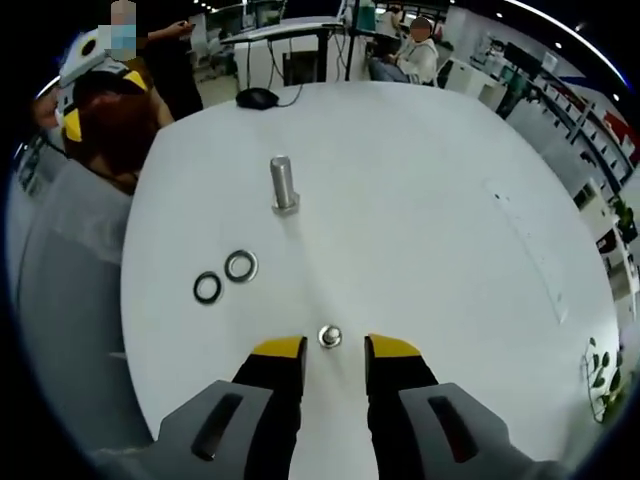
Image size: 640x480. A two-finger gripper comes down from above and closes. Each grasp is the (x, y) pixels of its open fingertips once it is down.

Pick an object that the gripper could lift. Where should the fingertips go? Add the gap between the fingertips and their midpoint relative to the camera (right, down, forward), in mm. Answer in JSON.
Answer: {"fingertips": [[268, 170], [302, 198]], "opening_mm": 58, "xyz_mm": [-44, -61, 206]}

